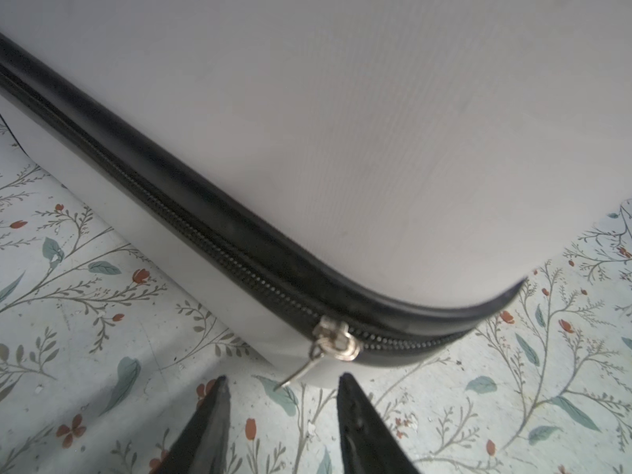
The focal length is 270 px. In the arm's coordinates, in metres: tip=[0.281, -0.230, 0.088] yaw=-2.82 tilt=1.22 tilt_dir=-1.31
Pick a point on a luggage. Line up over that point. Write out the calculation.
Luggage: pixel (344, 162)
Going straight down, the gripper lands at: (261, 431)
Gap right in the picture ≈ 0.002 m
Gap up in the picture ≈ 0.019 m
Picture right, in the arm's axes = (cos(yaw), sin(yaw)) = (cos(-2.82), sin(-2.82)) = (-0.949, -0.316)
Picture up, in the arm's axes = (-sin(yaw), cos(yaw)) = (0.316, -0.949)
Move = gap right × picture right + gap up × picture up = 0.002 × (-0.949, -0.316) + 0.019 × (0.316, -0.949) = (0.004, -0.019) m
Target = tip + move = (0.281, -0.230) + (0.004, -0.019) = (0.285, -0.249) m
Distance to move = √(0.004² + (-0.019)²) = 0.019 m
Already lined up (within 0.02 m)? 0.019 < 0.02, so yes
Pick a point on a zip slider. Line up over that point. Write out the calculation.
Zip slider: pixel (331, 328)
Going straight down, the gripper lands at: (261, 431)
Gap right in the picture ≈ 0.009 m
Gap up in the picture ≈ 0.006 m
Picture right, in the arm's axes = (cos(yaw), sin(yaw)) = (cos(-2.82), sin(-2.82)) = (-0.949, -0.316)
Picture up, in the arm's axes = (-sin(yaw), cos(yaw)) = (0.316, -0.949)
Move = gap right × picture right + gap up × picture up = 0.009 × (-0.949, -0.316) + 0.006 × (0.316, -0.949) = (-0.007, -0.009) m
Target = tip + move = (0.281, -0.230) + (-0.007, -0.009) = (0.274, -0.239) m
Distance to move = √((-0.007)² + (-0.009)²) = 0.011 m
Already lined up (within 0.02 m)? 0.011 < 0.02, so yes
